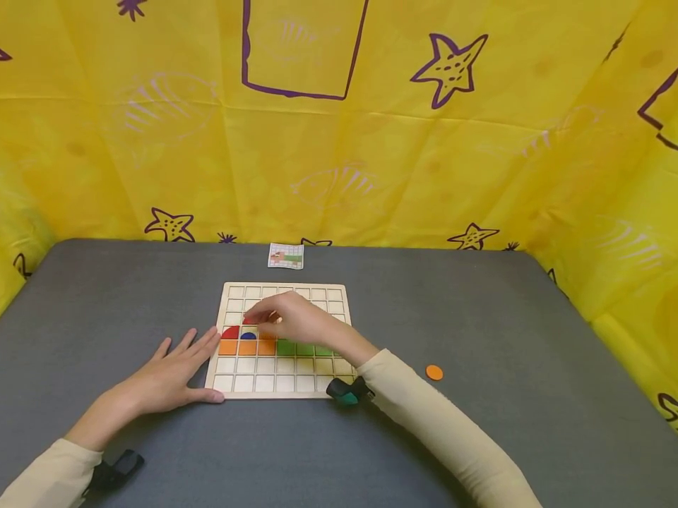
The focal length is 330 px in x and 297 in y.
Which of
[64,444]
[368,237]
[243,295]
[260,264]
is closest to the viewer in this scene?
[64,444]

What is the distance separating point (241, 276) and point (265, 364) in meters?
0.19

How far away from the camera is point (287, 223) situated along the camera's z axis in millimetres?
645

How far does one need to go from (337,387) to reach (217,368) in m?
0.18

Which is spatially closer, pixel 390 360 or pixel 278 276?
pixel 390 360

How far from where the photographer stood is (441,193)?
0.64 meters

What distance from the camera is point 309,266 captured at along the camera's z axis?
0.65m

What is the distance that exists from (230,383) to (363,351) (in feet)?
0.65

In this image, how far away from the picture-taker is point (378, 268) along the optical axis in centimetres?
68.1

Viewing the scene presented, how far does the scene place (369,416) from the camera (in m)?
0.46

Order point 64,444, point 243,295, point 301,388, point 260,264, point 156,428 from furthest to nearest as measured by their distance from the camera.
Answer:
point 260,264 > point 243,295 > point 301,388 > point 156,428 > point 64,444

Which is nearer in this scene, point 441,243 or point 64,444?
point 64,444

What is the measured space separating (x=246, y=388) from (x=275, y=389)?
0.04 metres

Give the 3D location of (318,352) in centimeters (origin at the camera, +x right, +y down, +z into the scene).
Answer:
(-3.2, 17.1, 51.1)

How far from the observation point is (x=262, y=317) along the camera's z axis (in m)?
0.50

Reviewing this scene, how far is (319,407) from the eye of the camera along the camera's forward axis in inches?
18.09

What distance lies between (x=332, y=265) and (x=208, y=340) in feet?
0.95

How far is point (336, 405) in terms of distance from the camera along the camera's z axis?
461 millimetres

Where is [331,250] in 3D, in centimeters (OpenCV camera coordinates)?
(-1.6, -0.8, 70.6)

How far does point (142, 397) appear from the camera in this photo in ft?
1.13

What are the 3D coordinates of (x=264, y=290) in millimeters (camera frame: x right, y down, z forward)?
(-135, 73, 582)

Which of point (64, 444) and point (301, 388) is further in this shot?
point (301, 388)

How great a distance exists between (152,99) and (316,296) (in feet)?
1.40
